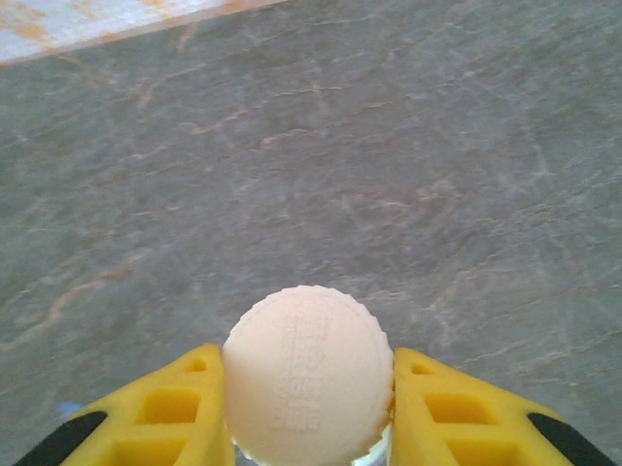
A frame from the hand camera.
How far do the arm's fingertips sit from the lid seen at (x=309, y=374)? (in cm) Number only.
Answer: 1.1
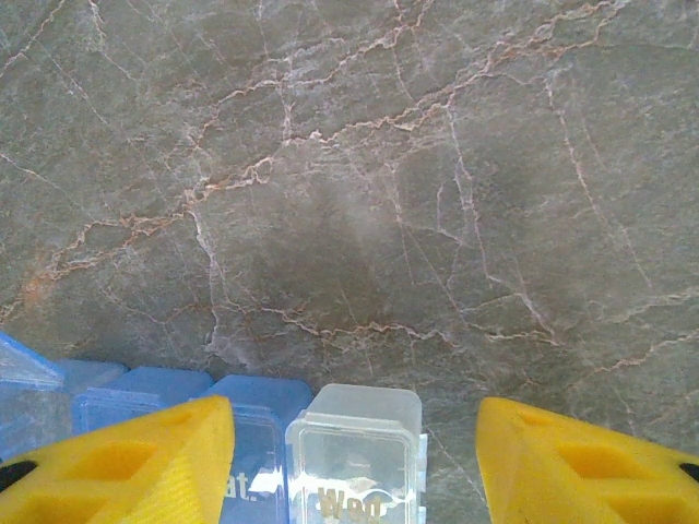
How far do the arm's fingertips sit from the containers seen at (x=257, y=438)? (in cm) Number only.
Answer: 2.3
